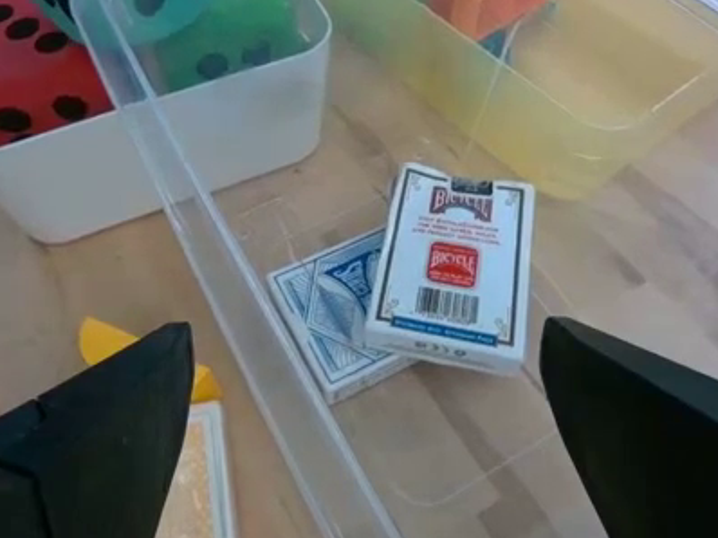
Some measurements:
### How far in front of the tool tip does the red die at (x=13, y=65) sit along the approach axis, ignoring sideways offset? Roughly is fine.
20cm.

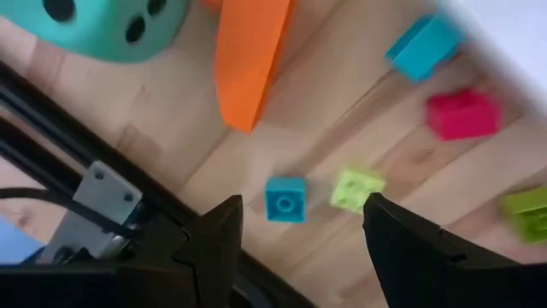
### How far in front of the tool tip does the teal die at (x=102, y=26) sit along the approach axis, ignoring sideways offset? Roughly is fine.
5cm.

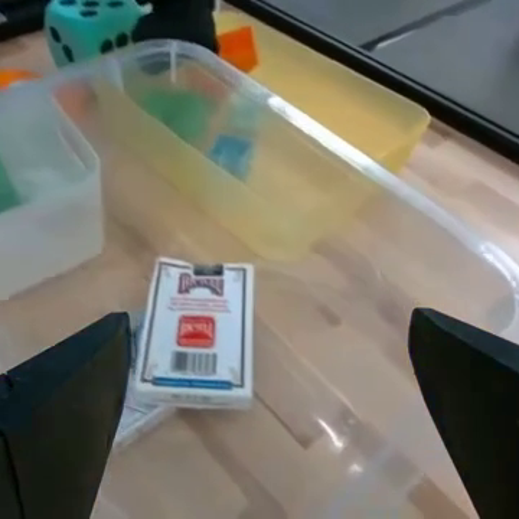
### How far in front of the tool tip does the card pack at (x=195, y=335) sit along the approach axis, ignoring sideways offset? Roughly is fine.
15cm.

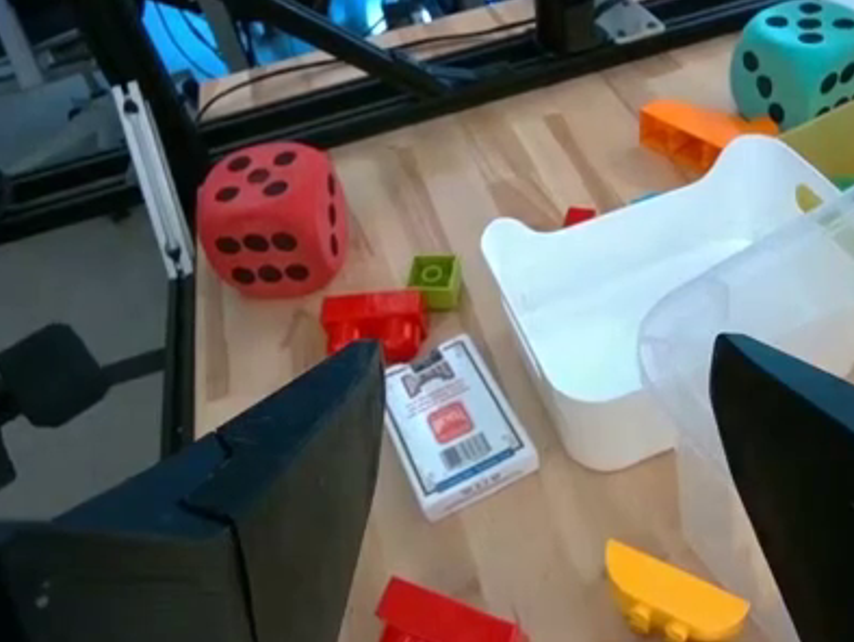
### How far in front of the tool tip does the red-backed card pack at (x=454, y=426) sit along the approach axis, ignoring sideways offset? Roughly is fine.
24cm.

